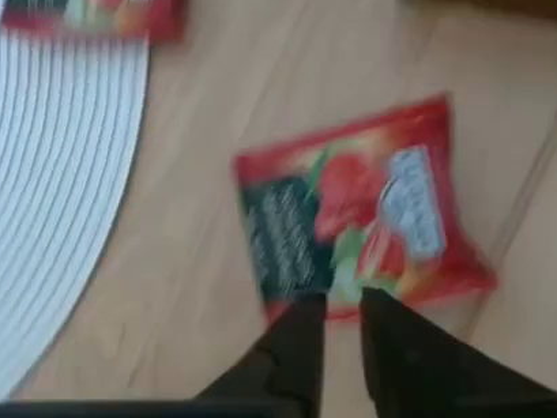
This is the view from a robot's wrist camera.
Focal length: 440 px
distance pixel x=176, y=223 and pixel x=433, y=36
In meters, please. 0.110 meters.
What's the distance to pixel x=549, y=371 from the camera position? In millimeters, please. 125 millimeters.
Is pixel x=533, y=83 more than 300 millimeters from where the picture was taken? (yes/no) No.
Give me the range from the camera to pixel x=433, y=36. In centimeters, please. 14.6 centimeters.
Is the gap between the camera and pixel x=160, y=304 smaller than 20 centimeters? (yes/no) Yes.
